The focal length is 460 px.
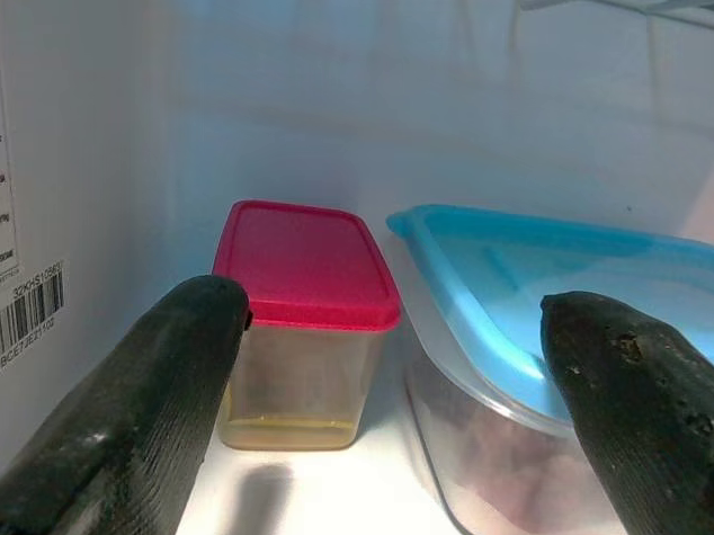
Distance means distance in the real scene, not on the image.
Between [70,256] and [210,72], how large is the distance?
0.10 meters

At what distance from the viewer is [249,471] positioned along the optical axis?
0.15 meters

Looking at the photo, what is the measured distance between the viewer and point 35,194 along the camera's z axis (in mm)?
118

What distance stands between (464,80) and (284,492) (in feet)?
0.60

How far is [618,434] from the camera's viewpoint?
0.07 meters

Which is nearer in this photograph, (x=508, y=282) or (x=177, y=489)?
(x=177, y=489)

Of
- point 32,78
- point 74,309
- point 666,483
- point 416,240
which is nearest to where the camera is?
point 666,483

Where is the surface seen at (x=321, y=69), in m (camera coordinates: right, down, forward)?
(-0.015, -0.086, 0.196)

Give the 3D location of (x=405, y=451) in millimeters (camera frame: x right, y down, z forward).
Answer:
(19, 71, 177)

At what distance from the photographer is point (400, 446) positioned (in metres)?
0.18

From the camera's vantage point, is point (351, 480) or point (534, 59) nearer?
point (351, 480)

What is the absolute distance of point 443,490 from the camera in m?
0.17

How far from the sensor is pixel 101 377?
0.06 m

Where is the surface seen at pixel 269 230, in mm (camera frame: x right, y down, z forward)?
(-35, -15, 181)

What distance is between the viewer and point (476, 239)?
0.21 m

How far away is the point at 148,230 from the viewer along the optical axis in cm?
20.6

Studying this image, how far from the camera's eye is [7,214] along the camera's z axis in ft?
0.36

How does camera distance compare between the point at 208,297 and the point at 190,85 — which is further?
the point at 190,85

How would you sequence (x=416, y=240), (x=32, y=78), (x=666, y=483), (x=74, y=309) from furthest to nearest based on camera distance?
(x=416, y=240), (x=74, y=309), (x=32, y=78), (x=666, y=483)

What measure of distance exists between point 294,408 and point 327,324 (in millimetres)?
39

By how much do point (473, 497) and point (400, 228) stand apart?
11.0 cm

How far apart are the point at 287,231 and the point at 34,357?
0.305 feet
